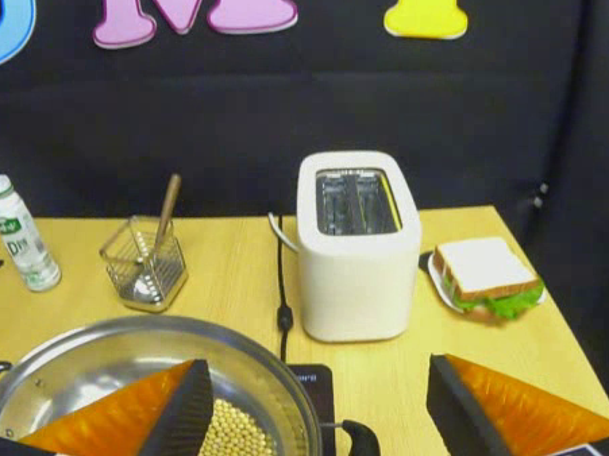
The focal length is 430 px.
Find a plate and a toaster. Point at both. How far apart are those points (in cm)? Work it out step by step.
Plate: at (442, 292), depth ≈ 54.7 cm
Toaster: at (355, 242), depth ≈ 42.3 cm
Offset in the image plane ≈ 16.6 cm
Depth offset = 54.7 - 42.3 = 12.4 cm
Straight-line distance = √(offset in the image plane² + depth offset²) = √(16.6² + 12.4²) = 20.7 cm
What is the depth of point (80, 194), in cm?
84.4
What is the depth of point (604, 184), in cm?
81.0
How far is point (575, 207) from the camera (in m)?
0.89
